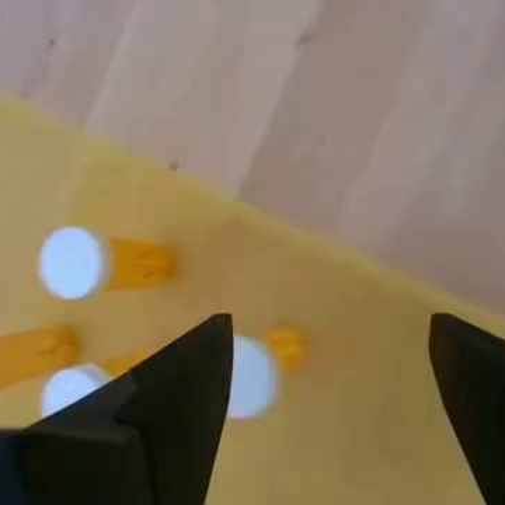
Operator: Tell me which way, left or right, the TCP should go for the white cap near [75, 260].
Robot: Left.
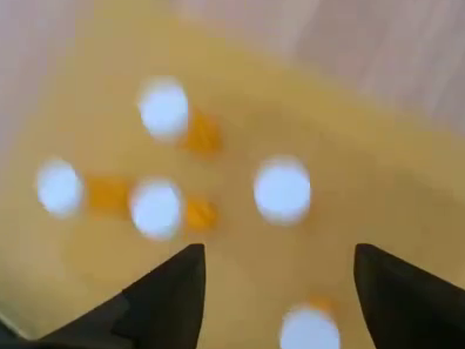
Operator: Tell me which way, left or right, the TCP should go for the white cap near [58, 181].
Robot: Left.
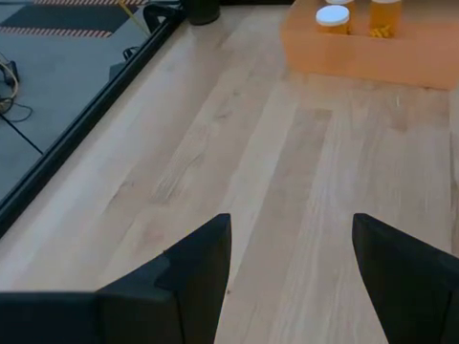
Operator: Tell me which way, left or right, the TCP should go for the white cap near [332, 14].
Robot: Right.
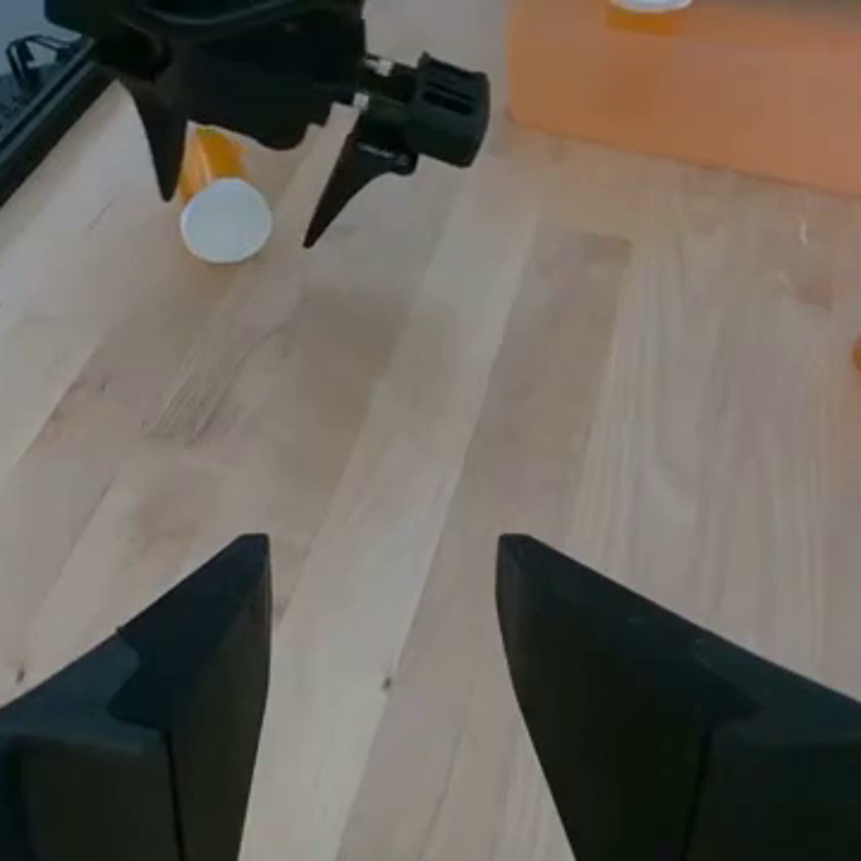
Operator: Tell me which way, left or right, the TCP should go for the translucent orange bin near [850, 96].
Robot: Right.
